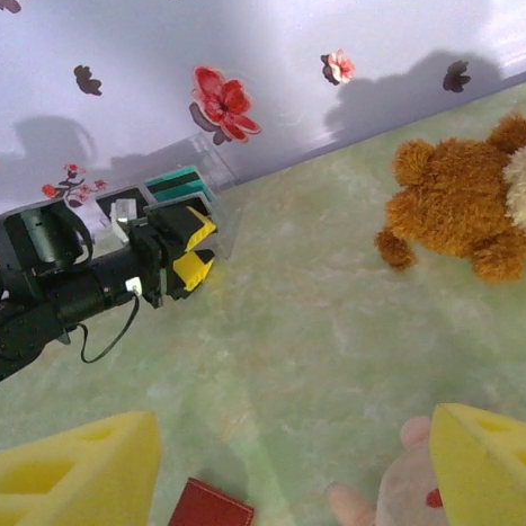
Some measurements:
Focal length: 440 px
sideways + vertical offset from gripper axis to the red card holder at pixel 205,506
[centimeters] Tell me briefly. Shift 7 cm left and 28 cm down.
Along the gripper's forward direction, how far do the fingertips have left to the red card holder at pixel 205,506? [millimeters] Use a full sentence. Along the tool axis, the red card holder at pixel 205,506 sits beyond the tool tip by 181 mm.
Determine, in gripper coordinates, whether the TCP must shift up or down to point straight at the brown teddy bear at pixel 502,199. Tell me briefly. Move down.
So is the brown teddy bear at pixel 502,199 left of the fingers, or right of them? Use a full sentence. With the gripper as reference, the brown teddy bear at pixel 502,199 sits to the right.
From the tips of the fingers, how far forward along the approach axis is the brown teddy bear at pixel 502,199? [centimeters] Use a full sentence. Along the tool axis, the brown teddy bear at pixel 502,199 sits beyond the tool tip by 27 cm.
